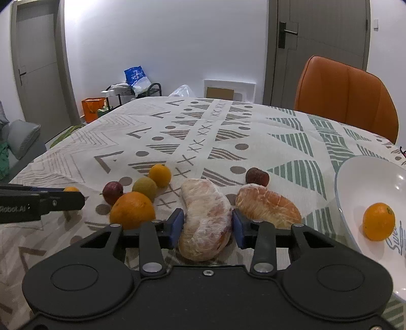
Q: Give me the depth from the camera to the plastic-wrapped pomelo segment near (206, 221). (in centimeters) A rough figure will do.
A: 13
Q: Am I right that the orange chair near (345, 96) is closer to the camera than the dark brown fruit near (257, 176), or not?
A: no
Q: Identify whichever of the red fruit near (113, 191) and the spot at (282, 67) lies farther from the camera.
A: spot at (282, 67)
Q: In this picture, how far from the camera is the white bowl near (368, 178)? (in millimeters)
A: 176
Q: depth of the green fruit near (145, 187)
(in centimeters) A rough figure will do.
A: 18
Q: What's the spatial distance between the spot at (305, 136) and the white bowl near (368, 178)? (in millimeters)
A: 136
